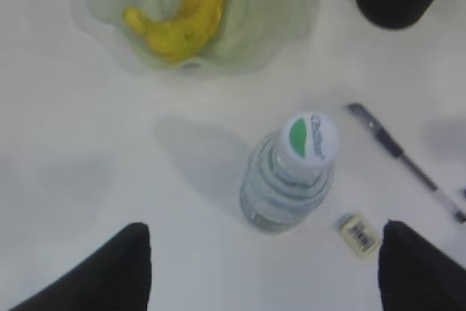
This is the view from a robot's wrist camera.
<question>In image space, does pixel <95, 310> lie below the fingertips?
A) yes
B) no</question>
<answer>A</answer>
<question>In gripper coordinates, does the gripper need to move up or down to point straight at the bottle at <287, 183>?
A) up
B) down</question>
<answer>B</answer>
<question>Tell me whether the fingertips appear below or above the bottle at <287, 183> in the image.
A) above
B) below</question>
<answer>B</answer>
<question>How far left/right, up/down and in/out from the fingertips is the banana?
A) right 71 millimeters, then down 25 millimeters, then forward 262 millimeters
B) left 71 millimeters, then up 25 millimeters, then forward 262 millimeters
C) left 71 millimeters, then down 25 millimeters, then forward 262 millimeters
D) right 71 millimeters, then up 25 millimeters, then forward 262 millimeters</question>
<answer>B</answer>
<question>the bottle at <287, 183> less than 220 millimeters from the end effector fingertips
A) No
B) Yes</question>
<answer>B</answer>
